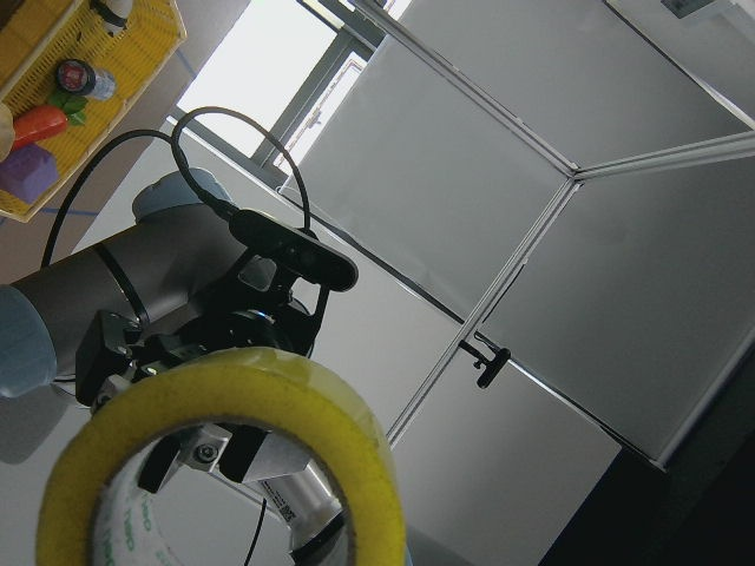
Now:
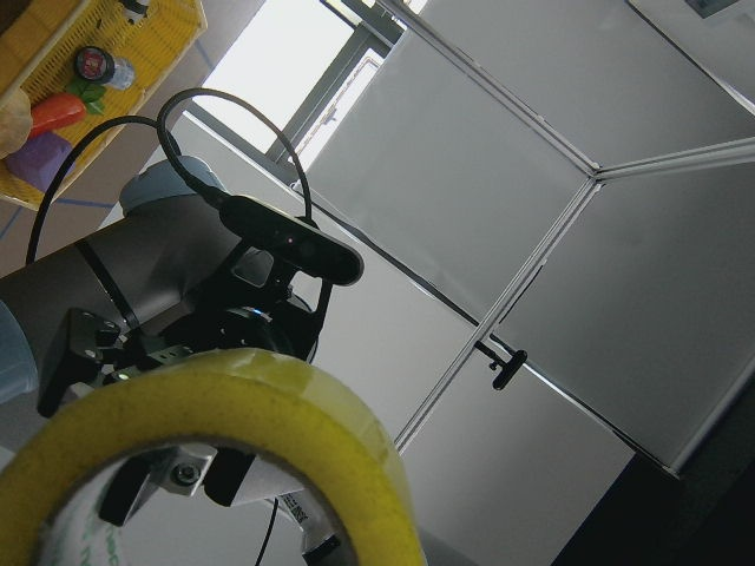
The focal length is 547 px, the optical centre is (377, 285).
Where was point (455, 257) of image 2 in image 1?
[441, 258]
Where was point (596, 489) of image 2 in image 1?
[584, 484]
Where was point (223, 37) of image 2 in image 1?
[204, 45]
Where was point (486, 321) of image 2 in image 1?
[470, 320]
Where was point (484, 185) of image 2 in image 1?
[468, 186]
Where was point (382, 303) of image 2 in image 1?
[370, 304]
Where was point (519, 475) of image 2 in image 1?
[508, 472]
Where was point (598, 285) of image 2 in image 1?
[582, 283]
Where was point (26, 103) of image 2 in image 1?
[8, 116]
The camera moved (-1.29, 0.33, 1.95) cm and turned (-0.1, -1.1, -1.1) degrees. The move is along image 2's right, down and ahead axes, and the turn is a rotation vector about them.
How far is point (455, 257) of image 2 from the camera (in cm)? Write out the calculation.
In image 1: (441, 258)
Lens distortion: small
Without the rotation = (441, 258) rotated by (0.1, 1.1, 1.1) degrees = (452, 258)
Shift in x = 452 - 455 = -3 px, too small to triangulate
Estimated depth ~ 265.2 cm
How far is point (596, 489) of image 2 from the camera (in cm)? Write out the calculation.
In image 1: (584, 484)
Lens distortion: small
Without the rotation = (584, 484) rotated by (0.1, 1.1, 1.1) degrees = (592, 488)
Shift in x = 592 - 596 = -4 px, too small to triangulate
Estimated depth ~ 272.5 cm
